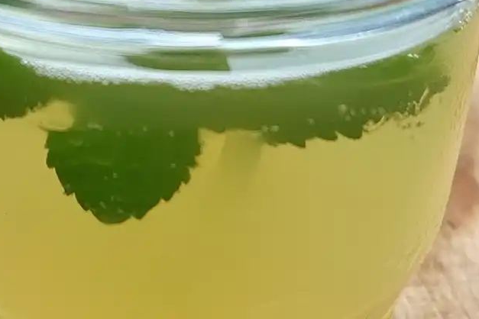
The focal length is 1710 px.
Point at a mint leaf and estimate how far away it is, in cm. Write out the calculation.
Position in the image: (329, 100)
Edges: (202, 124), (447, 78)
Size in pixels = sqrt((447 - 202)^2 + (124 - 78)^2) = 249 px
Physical size ≈ 3.1 cm
Depth = focal length * physical size / size in pixels = 1710 * 3.1 / 249 = 21.3 cm
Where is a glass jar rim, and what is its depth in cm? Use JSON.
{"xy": [163, 10], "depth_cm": 20.2}
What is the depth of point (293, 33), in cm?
20.6
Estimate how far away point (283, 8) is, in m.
0.203
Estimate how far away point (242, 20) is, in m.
0.203
